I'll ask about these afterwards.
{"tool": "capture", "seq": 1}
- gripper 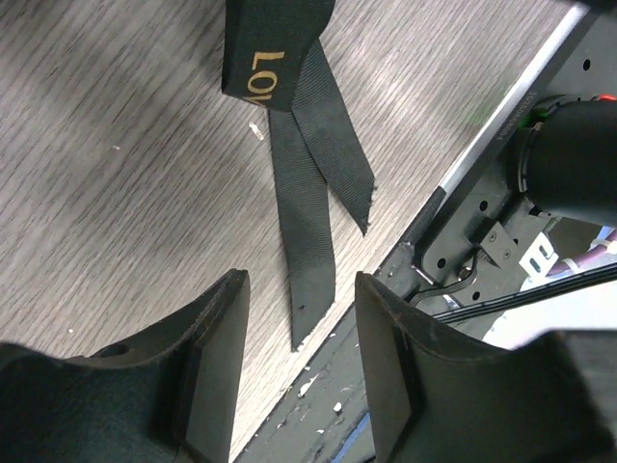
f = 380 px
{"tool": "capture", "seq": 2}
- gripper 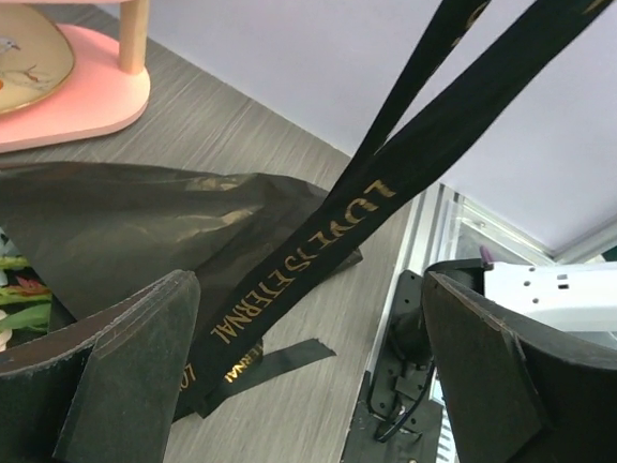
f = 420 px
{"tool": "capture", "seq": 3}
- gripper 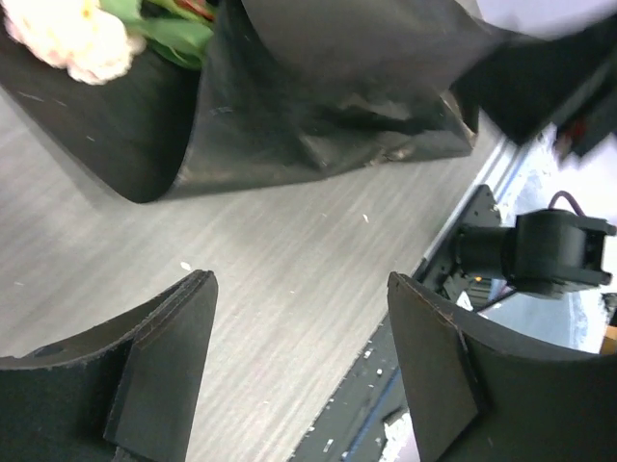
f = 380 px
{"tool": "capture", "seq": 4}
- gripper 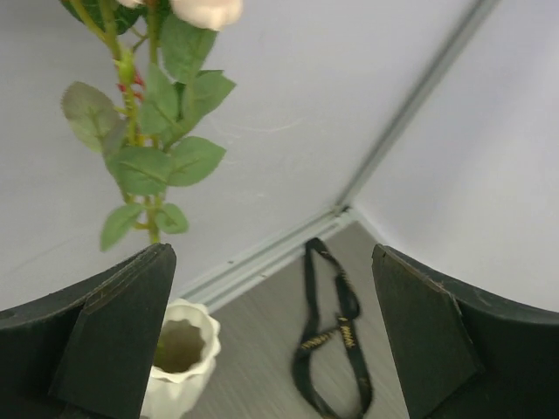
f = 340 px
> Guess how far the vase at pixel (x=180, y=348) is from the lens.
32.3 cm
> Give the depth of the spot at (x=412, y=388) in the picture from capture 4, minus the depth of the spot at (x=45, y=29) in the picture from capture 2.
-38.5 cm
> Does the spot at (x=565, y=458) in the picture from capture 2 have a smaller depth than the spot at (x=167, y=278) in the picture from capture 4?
yep
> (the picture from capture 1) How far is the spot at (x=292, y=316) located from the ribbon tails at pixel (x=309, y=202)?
5.8 cm
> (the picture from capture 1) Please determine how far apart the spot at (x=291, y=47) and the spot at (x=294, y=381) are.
16.4 cm
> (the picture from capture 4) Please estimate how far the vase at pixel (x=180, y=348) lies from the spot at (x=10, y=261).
16.5 cm
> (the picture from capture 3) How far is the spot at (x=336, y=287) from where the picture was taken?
35.7 cm
